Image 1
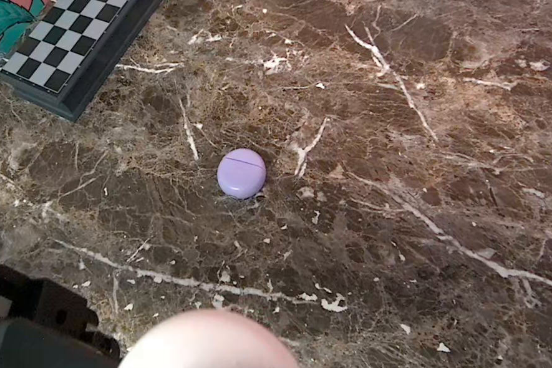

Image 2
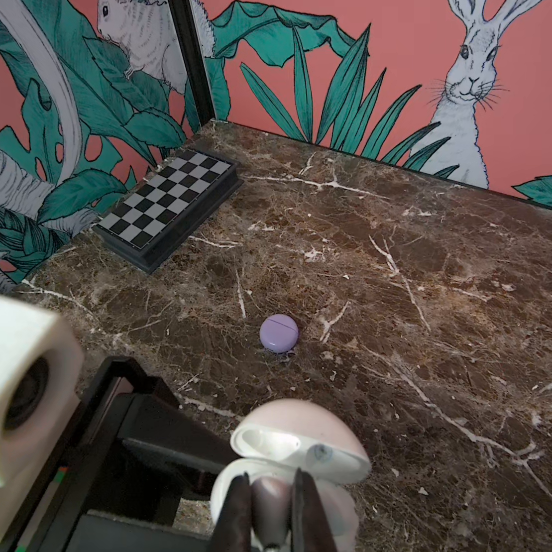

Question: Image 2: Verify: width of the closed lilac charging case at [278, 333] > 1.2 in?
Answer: Yes.

